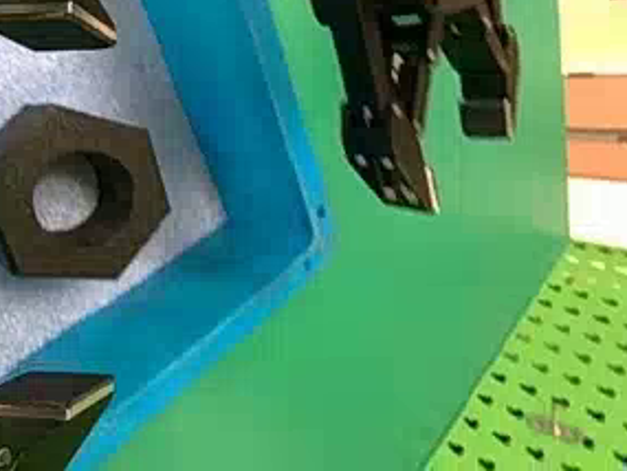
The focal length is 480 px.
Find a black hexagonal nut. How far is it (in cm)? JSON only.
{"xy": [49, 133], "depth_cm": 23.1}
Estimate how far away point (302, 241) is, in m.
0.317
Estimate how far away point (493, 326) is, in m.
0.798
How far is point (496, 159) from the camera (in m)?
0.722
